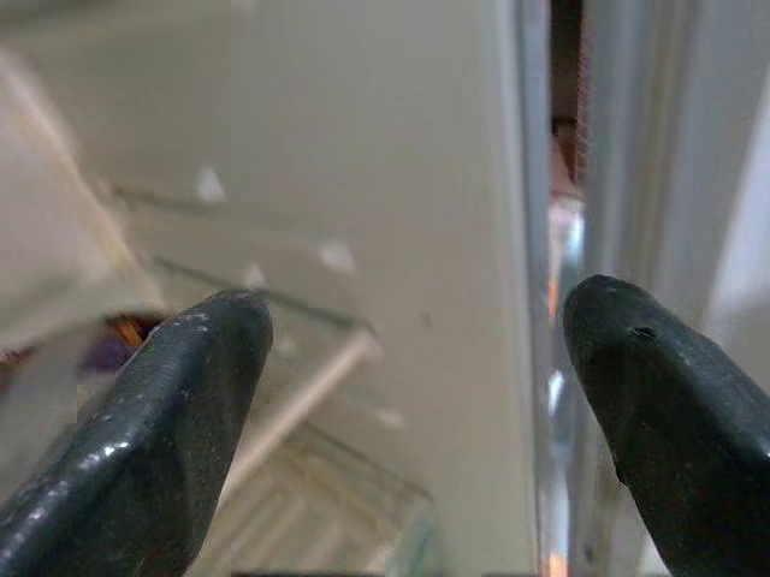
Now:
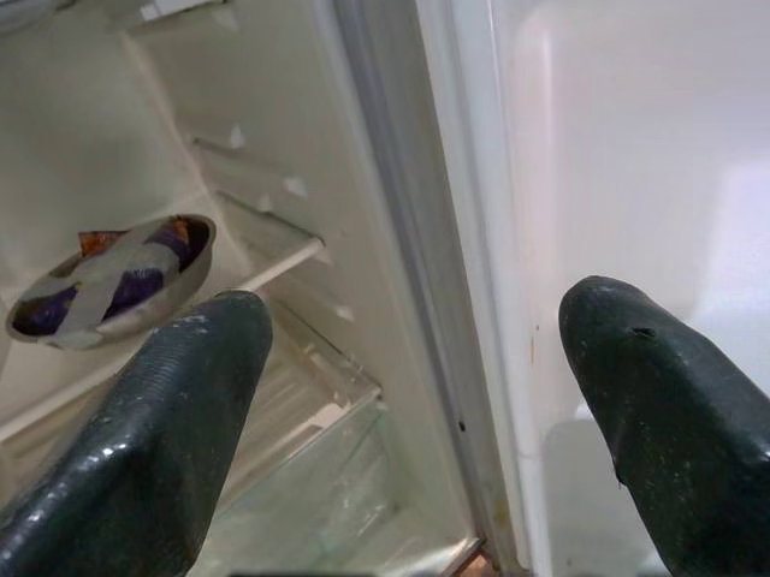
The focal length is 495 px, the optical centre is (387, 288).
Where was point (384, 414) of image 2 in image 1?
[433, 530]
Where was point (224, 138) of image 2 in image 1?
[184, 190]
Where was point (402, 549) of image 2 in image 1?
out of view
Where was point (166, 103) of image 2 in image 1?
[63, 137]
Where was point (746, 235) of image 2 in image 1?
out of view
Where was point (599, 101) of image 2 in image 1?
out of view
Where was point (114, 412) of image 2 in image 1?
on the gripper
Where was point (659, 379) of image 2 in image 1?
on the gripper
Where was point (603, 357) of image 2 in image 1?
on the gripper
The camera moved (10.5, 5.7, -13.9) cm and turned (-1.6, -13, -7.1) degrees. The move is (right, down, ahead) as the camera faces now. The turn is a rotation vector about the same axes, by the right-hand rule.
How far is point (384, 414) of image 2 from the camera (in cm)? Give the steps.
Same point in image 1: (433, 530)
Lens distortion: small
Corrected for the turn = (433, 530) rotated by (1.6, 13, 7.1) degrees = (518, 534)
Disparity in x = 518 − 384 = 134 px
Pixels from centre = 518 − 387 = 131 px
Depth = (focal length × move right − pixels from centre × move ahead) / disparity = (495 × 10.5 − 131 × (-13.9)) / 134 = (5197.5 − (-1820.9)) / 134 = 7018.4 / 134 = 52.4 cm
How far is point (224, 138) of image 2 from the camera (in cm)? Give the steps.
Same point in image 1: (184, 190)
Lens distortion: small
Corrected for the turn = (184, 190) rotated by (1.6, 13, 7.1) degrees = (318, 166)
Disparity in x = 318 − 224 = 94 px
Pixels from centre = 318 − 387 = -69 px
Depth = (focal length × move right − pixels from centre × move ahead) / disparity = (495 × 10.5 − (-69) × (-13.9)) / 94 = (5197.5 − 959.1) / 94 = 4238.4 / 94 = 45.1 cm
